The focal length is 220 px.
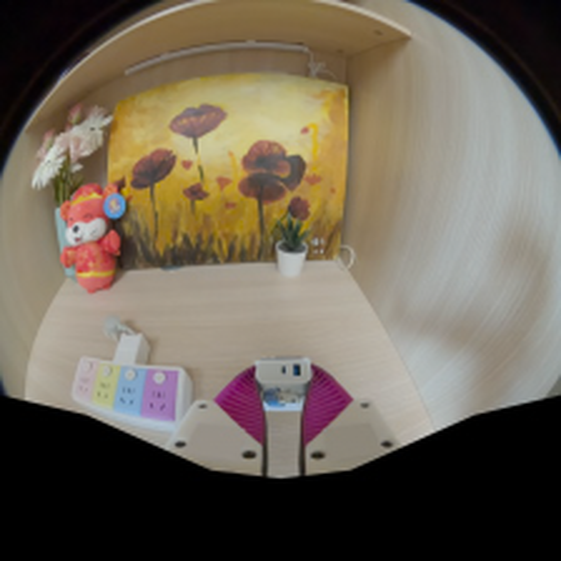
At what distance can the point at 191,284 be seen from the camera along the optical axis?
39.2 centimetres

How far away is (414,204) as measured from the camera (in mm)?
237

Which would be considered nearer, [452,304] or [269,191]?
[452,304]

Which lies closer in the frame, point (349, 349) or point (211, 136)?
point (349, 349)

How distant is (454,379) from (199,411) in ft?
0.843

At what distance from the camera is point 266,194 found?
38.7 centimetres

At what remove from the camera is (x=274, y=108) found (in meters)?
0.309

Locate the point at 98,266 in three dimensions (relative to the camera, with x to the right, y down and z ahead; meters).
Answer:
(-0.364, -0.026, 0.321)

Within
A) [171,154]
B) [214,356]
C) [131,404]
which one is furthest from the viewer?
[171,154]

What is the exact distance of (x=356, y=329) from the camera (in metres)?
0.326

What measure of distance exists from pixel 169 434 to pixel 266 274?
33.1 centimetres

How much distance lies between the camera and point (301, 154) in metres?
0.359

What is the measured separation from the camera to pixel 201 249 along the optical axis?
1.363 ft

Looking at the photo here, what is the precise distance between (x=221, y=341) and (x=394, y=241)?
0.959 feet

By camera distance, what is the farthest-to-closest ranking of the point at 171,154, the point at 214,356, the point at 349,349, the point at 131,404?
the point at 171,154 > the point at 349,349 > the point at 214,356 > the point at 131,404

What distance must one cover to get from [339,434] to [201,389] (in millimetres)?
215

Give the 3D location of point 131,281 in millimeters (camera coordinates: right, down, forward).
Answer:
(-315, 4, 384)

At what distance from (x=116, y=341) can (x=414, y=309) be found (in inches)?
17.64

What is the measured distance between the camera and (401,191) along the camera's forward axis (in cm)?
25.7

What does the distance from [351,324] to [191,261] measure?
0.329 metres

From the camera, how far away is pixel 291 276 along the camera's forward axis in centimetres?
42.4

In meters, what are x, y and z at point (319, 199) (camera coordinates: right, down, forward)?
(0.075, -0.158, 0.406)

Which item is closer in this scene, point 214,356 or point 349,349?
point 214,356
